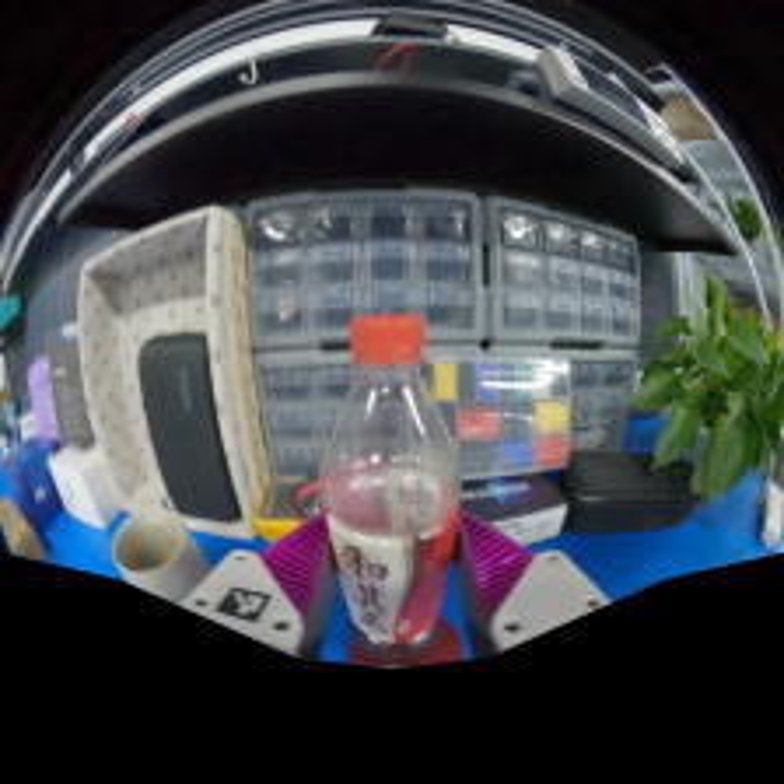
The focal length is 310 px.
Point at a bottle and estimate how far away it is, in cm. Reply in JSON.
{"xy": [390, 481], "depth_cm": 9.2}
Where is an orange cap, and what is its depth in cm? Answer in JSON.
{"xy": [372, 337], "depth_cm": 9.1}
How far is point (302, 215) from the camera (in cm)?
25.5
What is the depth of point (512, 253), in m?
0.276
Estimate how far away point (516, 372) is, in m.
0.273
